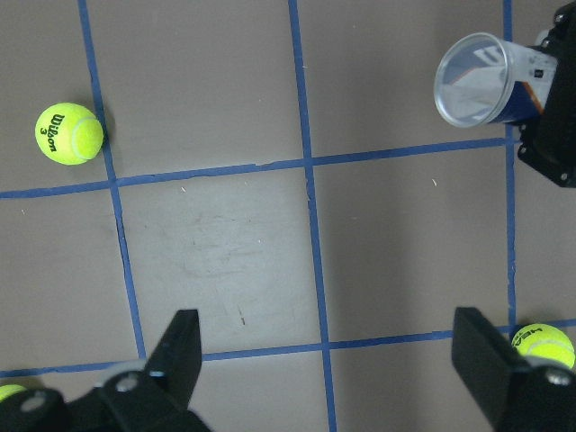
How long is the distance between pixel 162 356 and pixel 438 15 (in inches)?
19.20

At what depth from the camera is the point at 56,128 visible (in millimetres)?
439

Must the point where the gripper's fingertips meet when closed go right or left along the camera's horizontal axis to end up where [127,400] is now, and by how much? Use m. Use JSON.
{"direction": "left", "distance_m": 0.049}

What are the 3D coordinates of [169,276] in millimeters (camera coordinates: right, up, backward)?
(-158, -78, -528)

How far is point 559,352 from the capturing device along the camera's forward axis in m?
0.474

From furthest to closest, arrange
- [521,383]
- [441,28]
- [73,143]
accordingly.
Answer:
[441,28], [73,143], [521,383]

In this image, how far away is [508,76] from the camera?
29.5 cm

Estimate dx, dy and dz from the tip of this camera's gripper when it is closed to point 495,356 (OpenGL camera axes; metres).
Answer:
(0.042, 0.001, 0.047)

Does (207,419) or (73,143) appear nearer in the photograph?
(73,143)

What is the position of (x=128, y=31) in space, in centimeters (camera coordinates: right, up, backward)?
(-19.1, 21.0, -48.0)

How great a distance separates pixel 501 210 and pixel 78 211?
515 mm

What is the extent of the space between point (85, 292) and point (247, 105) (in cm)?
31.2

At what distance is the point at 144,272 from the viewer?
52.8 centimetres

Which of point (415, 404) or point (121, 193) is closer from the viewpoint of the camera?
point (121, 193)

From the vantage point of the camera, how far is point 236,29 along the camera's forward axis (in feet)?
1.570

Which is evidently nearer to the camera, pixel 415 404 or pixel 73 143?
pixel 73 143

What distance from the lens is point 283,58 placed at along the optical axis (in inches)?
19.02

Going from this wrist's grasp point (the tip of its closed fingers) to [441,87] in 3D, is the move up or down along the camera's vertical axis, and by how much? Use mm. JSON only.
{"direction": "up", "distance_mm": 136}

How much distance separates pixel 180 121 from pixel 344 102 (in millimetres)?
194

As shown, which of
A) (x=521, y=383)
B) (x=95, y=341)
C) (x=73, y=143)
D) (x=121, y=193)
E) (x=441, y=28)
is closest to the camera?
(x=521, y=383)

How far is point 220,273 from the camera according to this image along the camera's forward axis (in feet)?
1.728

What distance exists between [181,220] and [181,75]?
17.2 cm

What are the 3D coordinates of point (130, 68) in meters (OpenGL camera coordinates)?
(-0.192, 0.169, -0.487)

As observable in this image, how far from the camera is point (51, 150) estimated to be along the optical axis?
445 mm

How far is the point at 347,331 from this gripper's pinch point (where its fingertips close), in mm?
398

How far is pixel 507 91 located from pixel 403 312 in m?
0.317

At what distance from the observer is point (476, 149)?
0.497m
